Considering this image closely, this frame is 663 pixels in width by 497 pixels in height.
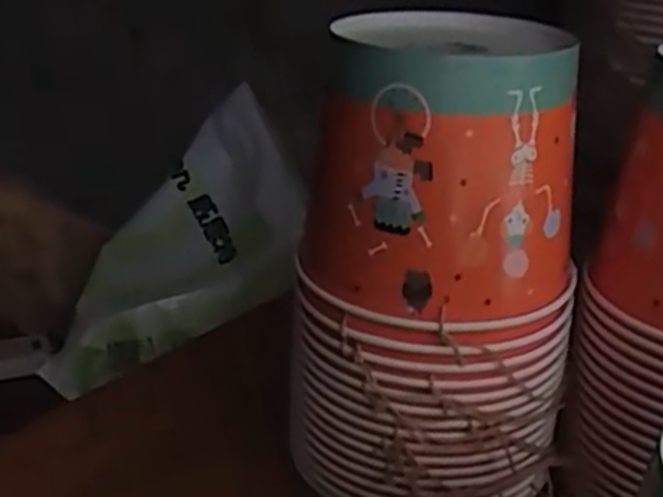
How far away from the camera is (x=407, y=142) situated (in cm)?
40.6

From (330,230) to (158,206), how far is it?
0.583 meters

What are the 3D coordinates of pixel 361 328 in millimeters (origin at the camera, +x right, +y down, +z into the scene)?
(16, 41, 446)

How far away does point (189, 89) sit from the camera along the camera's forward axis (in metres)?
1.341

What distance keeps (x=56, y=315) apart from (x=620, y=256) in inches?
31.67

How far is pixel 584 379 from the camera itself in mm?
493

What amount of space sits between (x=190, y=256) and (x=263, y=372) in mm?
429

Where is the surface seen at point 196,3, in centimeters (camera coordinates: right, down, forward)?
(-16.8, -30.4, 107.9)

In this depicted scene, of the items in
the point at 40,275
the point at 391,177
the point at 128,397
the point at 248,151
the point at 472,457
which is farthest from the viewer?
the point at 40,275

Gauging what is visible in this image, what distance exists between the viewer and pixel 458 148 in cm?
40.3

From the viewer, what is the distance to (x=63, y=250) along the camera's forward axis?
1.052m

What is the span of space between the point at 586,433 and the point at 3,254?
2.528 feet

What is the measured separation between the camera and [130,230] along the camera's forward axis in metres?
1.007

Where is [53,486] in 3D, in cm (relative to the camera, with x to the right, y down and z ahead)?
(-16.8, 14.4, 53.0)

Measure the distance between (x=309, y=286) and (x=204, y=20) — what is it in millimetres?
747

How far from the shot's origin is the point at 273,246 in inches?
38.02

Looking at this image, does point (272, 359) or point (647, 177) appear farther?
point (272, 359)

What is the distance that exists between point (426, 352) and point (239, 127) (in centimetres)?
54.6

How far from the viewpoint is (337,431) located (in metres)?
0.490

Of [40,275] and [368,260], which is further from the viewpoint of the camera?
[40,275]

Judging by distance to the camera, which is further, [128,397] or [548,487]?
[128,397]

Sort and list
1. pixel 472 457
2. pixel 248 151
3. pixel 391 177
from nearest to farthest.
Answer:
pixel 391 177, pixel 472 457, pixel 248 151

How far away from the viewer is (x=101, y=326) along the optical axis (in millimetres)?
939
